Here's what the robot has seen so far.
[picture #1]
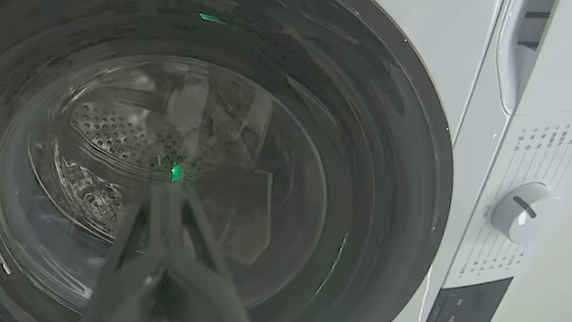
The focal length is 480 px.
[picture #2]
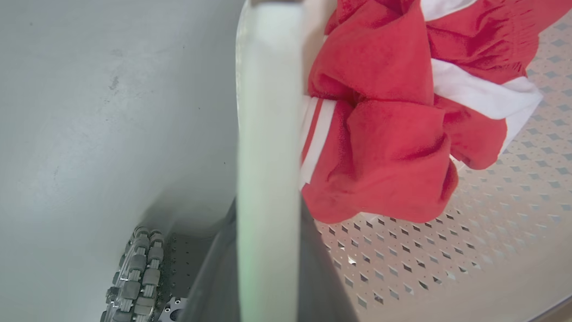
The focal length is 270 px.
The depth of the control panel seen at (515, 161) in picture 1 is 49.2 cm.
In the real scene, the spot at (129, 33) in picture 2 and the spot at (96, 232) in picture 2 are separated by 32.8 cm, point to point.
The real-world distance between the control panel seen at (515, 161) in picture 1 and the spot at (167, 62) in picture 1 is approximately 32.9 cm.
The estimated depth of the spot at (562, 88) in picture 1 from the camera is 45.7 cm.
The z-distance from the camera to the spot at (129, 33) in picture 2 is 35.3 cm.
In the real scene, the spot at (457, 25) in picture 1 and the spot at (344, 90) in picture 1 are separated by 9.8 cm, point to point.
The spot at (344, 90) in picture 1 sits 38.1 cm from the camera.
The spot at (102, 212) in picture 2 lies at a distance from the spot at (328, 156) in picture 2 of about 43.1 cm.
